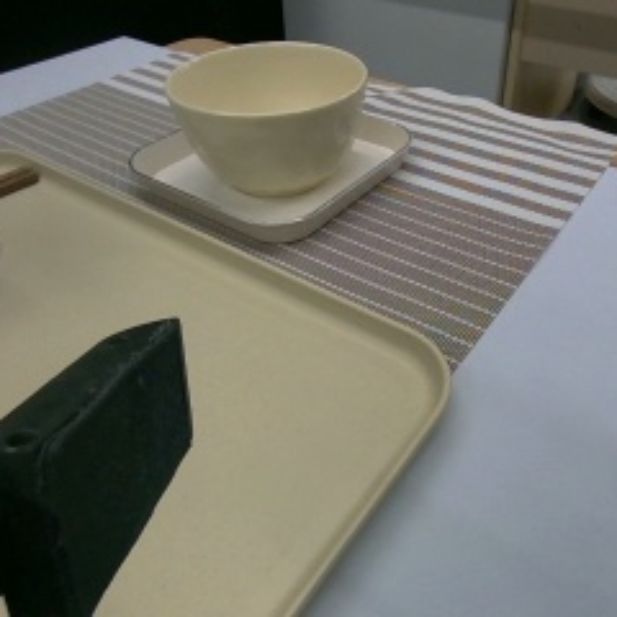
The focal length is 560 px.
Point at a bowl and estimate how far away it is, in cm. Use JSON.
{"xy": [266, 96], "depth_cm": 38.6}
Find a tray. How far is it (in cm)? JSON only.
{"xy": [320, 381], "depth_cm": 24.2}
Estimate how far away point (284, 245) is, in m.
0.320
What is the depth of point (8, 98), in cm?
48.9
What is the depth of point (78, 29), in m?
1.119
